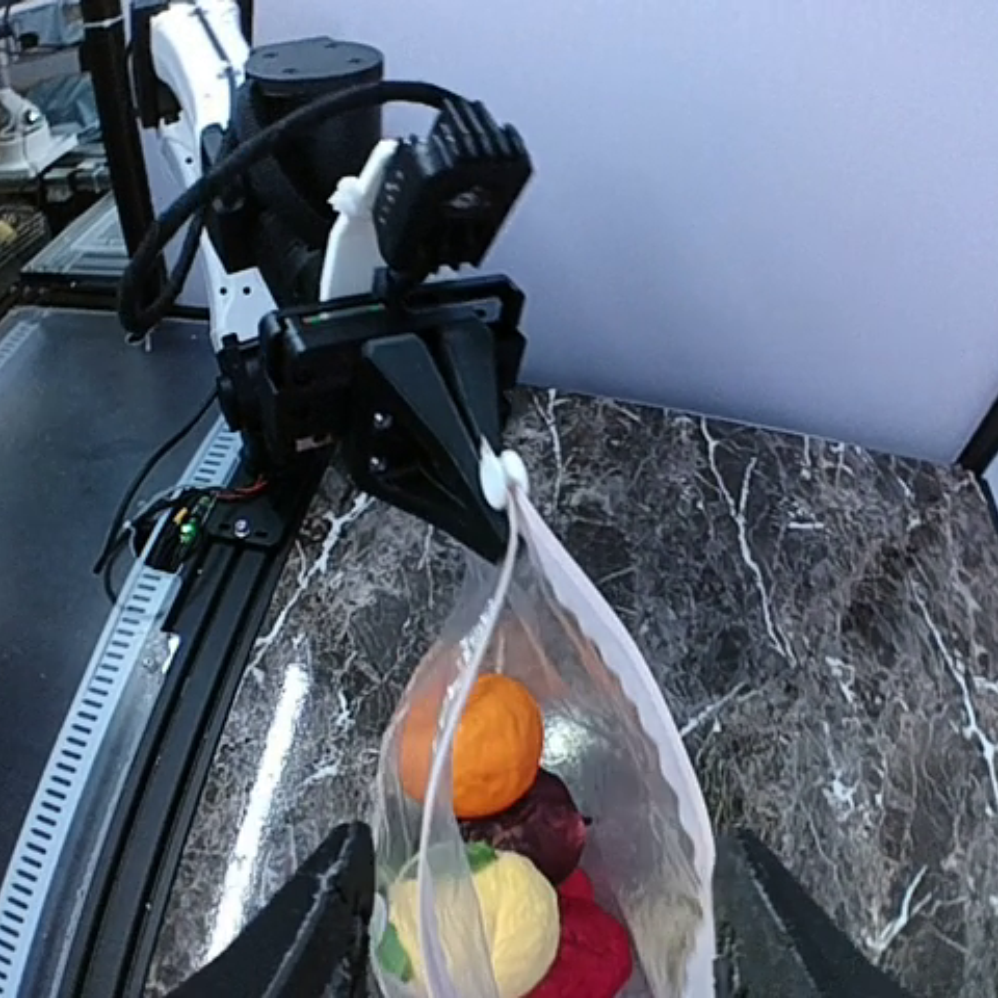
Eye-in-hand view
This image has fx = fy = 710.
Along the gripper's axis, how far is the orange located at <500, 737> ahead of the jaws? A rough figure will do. roughly 17cm
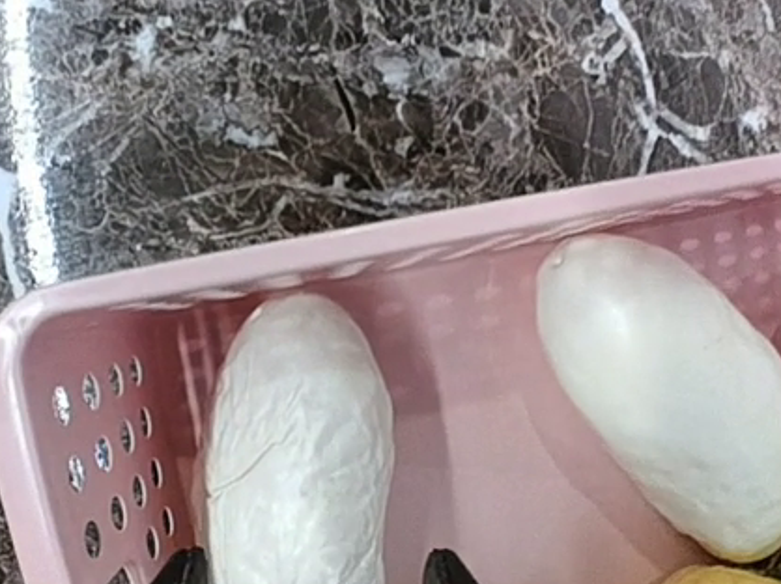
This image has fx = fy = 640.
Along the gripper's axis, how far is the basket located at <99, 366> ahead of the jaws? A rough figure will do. roughly 5cm
